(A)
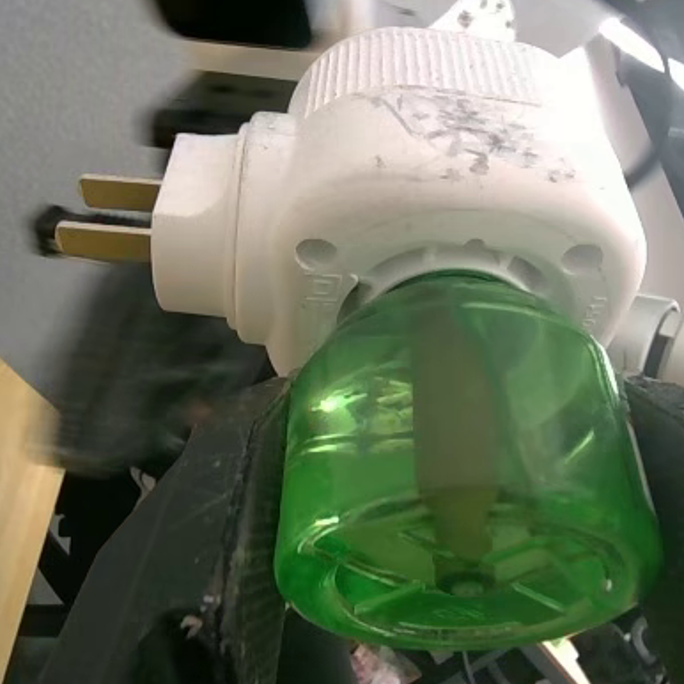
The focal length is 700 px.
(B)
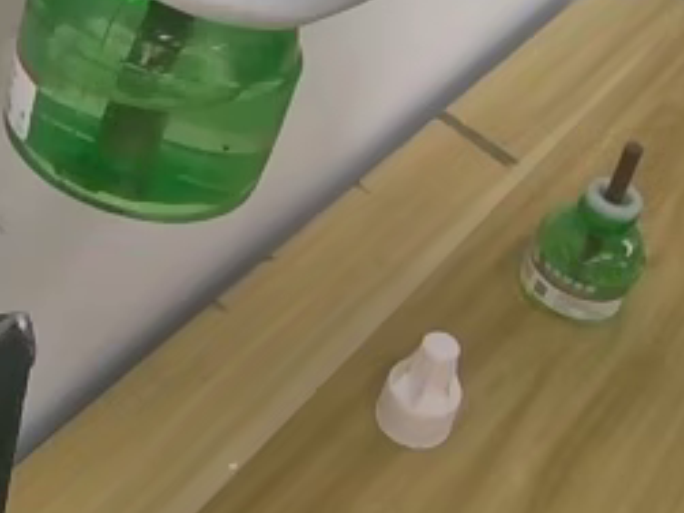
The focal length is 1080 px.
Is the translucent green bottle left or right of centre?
left
